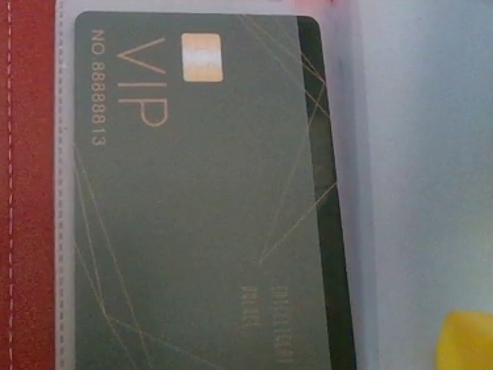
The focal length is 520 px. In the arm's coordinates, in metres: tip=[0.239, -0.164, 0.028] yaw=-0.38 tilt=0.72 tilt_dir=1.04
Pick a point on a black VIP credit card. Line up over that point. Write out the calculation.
Black VIP credit card: pixel (201, 238)
Spot straight below the gripper: (174, 336)
Gap right in the image ≈ 0.005 m
Gap up in the image ≈ 0.019 m
Image right, in the arm's axes = (cos(yaw), sin(yaw)) = (cos(-0.38), sin(-0.38)) = (0.929, -0.371)
Image up, in the arm's axes = (-sin(yaw), cos(yaw)) = (0.371, 0.929)
Move = gap right × image right + gap up × image up = 0.005 × (0.929, -0.371) + 0.019 × (0.371, 0.929) = (0.012, 0.016) m
Target = tip + move = (0.239, -0.164) + (0.012, 0.016) = (0.251, -0.148) m
Length of the move = √(0.012² + 0.016²) = 0.02000 m
Lined up before the move (within 0.02 m)? 0.02000 ≥ 0.02, so no
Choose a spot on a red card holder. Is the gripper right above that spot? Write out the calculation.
Red card holder: pixel (25, 225)
Spot straight below the gripper: (174, 336)
Gap right in the image ≈ -0.030 m
Gap up in the image ≈ 0.022 m
Image right, in the arm's axes = (cos(yaw), sin(yaw)) = (cos(-0.38), sin(-0.38)) = (0.929, -0.371)
Image up, in the arm's axes = (-sin(yaw), cos(yaw)) = (0.371, 0.929)
Move = gap right × image right + gap up × image up = -0.030 × (0.929, -0.371) + 0.022 × (0.371, 0.929) = (-0.020, 0.032) m
Target = tip + move = (0.239, -0.164) + (-0.020, 0.032) = (0.219, -0.132) m
Length of the move = √((-0.020)² + 0.032²) = 0.038 m
Lined up (within 0.02 m)? 0.038 ≥ 0.02, so no
